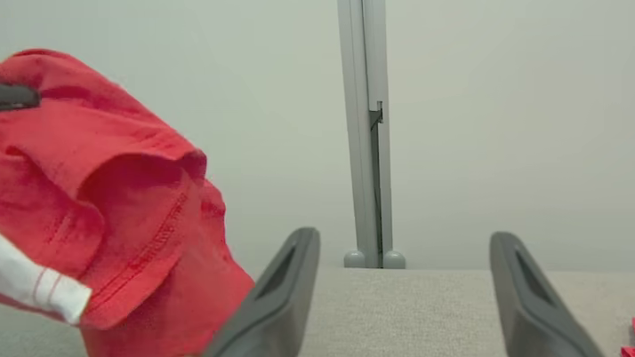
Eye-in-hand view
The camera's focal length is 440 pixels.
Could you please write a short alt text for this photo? A red piece of fabric is raised at the left, with two grey gripper fingers in front of a pale wall.
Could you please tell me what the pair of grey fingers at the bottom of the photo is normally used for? Gripping and holding objects
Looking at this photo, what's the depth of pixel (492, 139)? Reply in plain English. About 636 mm from the camera.
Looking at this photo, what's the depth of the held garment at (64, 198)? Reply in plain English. The camera is 201 mm from the held garment at (64, 198).
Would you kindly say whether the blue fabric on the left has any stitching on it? The fabric on the left is red rather than blue, and it does have visible stitching.
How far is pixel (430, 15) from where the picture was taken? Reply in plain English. Pixel (430, 15) sits about 614 mm away.
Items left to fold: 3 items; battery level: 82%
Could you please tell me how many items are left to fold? 3 items
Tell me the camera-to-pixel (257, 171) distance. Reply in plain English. Roughly 767 mm from the viewpoint.
